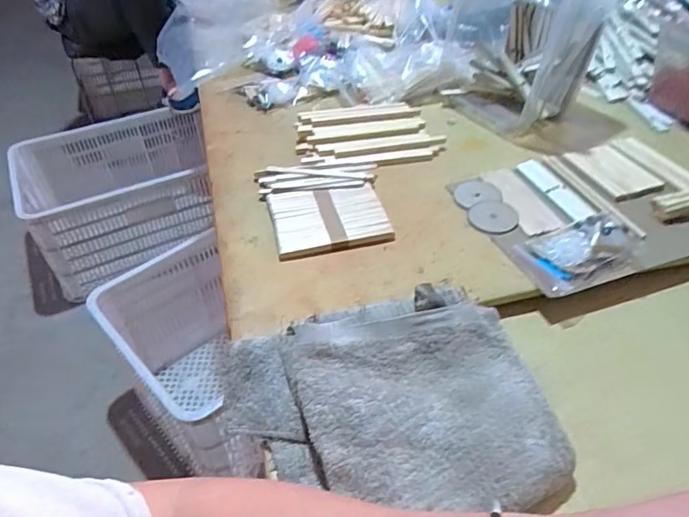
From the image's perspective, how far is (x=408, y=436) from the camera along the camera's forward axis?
36.5 centimetres

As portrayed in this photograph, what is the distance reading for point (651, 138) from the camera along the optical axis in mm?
708

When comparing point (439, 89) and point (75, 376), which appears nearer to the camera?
point (439, 89)

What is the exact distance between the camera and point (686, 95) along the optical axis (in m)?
0.72

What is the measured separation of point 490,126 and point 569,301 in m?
0.34

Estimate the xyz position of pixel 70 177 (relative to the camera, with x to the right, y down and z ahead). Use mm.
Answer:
(-880, -260, 1664)

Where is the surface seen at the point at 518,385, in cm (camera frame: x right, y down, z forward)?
(13.3, 9.7, 39.7)

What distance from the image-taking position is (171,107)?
1637 mm

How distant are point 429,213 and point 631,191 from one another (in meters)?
0.24

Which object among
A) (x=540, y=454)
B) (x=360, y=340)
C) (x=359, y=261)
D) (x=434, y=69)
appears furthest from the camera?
(x=434, y=69)

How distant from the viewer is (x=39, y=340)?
149.7 cm

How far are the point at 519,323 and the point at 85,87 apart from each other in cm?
220.1

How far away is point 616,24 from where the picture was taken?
2.940ft

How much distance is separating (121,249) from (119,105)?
1.00 m

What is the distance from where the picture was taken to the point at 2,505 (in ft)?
0.80

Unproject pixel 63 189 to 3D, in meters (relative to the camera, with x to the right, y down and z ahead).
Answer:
(-0.898, -0.222, 1.654)

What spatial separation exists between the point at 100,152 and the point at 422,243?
141.4 centimetres

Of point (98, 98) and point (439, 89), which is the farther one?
point (98, 98)

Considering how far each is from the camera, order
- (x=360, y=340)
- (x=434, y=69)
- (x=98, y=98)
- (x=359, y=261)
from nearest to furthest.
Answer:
(x=360, y=340) → (x=359, y=261) → (x=434, y=69) → (x=98, y=98)

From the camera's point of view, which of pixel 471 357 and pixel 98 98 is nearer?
pixel 471 357

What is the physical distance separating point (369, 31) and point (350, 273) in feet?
2.21

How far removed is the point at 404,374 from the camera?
407 mm

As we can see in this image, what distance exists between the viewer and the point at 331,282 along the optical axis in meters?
0.51
